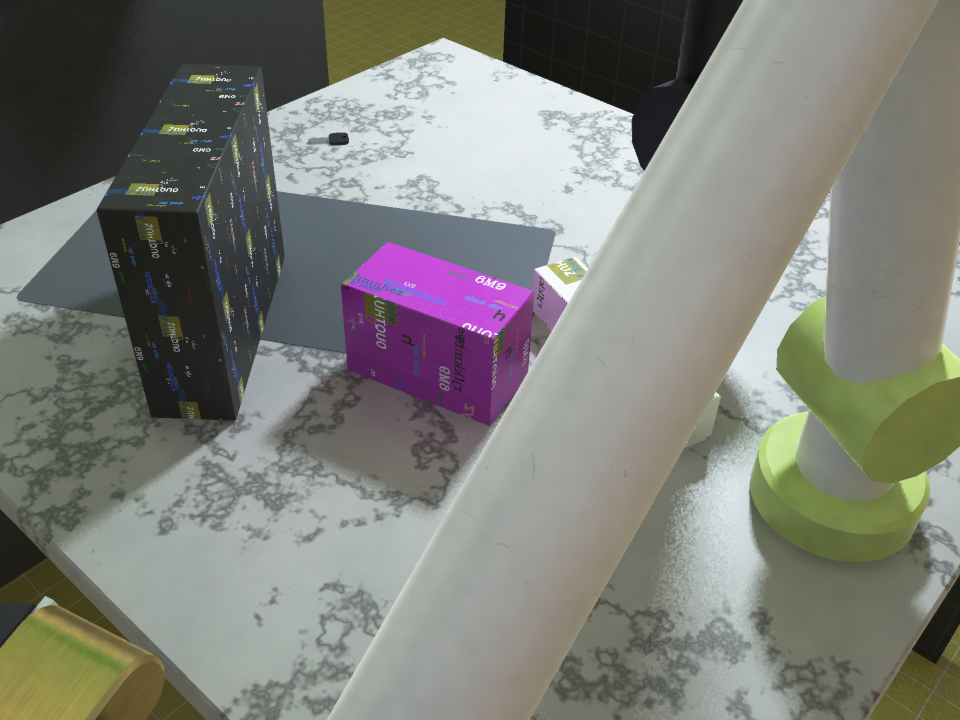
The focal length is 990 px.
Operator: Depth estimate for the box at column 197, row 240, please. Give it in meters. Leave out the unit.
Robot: 0.590
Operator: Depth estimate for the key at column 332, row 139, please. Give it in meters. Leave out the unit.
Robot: 0.985
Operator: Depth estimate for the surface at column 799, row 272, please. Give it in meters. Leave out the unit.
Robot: 0.842
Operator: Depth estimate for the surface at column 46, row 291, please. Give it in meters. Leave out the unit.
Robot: 0.793
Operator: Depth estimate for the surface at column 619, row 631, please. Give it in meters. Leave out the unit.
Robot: 0.570
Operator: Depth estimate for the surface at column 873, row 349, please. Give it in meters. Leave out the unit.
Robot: 0.522
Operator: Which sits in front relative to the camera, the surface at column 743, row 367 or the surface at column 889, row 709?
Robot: surface at column 743, row 367
